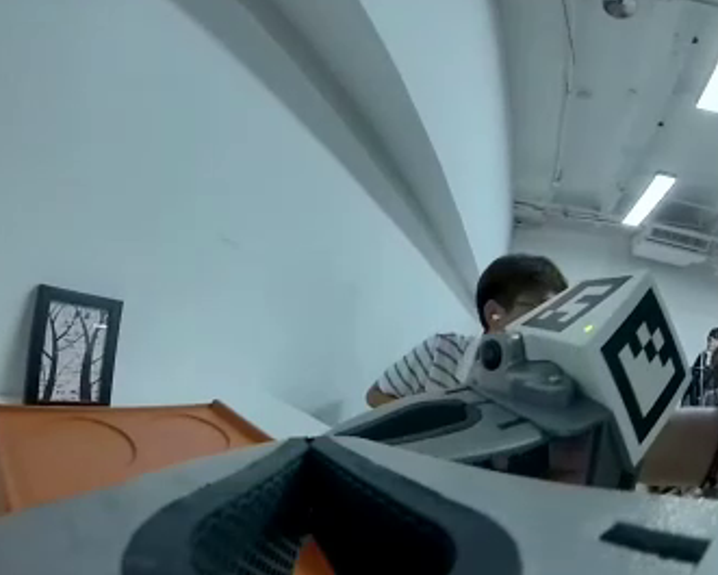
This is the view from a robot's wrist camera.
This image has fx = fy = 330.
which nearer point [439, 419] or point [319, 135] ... point [439, 419]
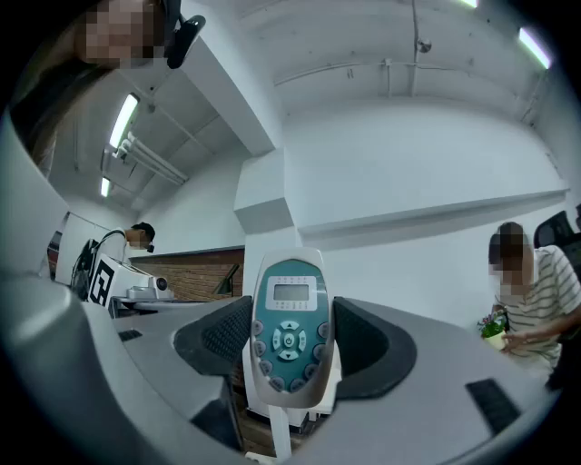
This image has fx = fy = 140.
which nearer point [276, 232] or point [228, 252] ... point [276, 232]
